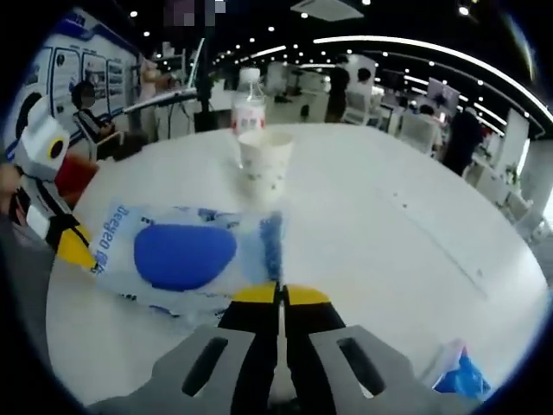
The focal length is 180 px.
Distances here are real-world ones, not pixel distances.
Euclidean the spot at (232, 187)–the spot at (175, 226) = 118 mm
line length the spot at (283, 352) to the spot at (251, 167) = 199 mm
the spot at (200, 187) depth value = 267 mm
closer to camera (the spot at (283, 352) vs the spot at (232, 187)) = the spot at (283, 352)
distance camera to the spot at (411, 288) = 147 mm
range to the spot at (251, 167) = 222 mm
